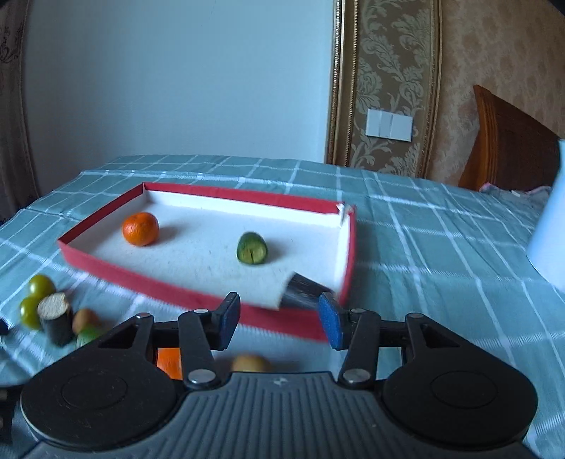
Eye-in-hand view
<question>Compute the depth of point (278, 48) in camera coordinates. Use centimetres. A rough figure will do. Tell me briefly.</question>
<answer>Looks like 69 cm.</answer>
<question>Compute the depth of point (327, 194) in camera coordinates. Use centimetres. A rough figure will do. Tell me briefly.</question>
<answer>Looks like 45 cm.</answer>
<question>Compute the depth of point (267, 347) in camera coordinates. Use centimetres. A rough figure will do. Tell me briefly.</question>
<answer>Looks like 19 cm.</answer>
